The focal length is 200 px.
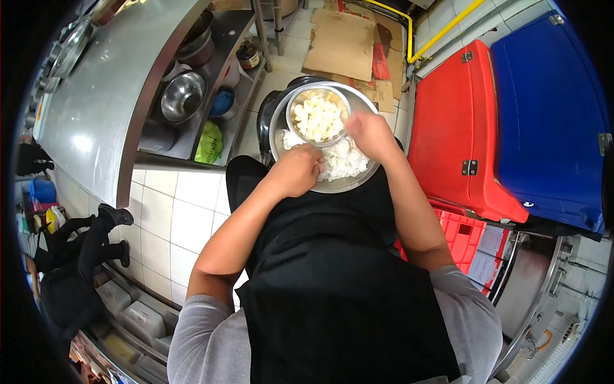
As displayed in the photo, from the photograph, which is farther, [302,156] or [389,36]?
[389,36]

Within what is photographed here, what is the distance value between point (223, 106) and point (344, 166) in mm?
634

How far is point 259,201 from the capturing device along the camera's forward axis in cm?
36.2

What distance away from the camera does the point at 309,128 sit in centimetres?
52.1

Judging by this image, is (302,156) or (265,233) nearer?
(302,156)

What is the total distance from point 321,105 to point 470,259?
0.897 meters

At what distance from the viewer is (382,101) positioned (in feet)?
3.572

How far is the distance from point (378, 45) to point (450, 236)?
1284 millimetres

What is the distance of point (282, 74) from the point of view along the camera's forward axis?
3.447ft

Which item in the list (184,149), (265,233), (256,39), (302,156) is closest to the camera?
(302,156)

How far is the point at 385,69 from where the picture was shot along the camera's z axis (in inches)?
42.93

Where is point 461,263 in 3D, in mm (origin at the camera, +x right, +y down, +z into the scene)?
(646, 331, 657)

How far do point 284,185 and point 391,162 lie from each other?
21.8 cm

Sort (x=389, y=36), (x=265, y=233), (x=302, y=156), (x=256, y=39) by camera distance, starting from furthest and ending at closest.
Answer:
(x=389, y=36), (x=256, y=39), (x=265, y=233), (x=302, y=156)

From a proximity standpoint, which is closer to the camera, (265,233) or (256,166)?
(265,233)

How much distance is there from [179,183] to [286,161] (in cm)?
97.3

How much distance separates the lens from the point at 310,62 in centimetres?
102.2

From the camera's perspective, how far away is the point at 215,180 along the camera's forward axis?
1012 mm

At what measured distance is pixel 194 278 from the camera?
0.977ft

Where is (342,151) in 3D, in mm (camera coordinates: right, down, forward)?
(70, -102, 523)

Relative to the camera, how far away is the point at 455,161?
21.38 inches

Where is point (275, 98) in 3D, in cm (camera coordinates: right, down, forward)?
(-12.6, -27.9, 55.0)

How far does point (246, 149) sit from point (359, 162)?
2.433ft
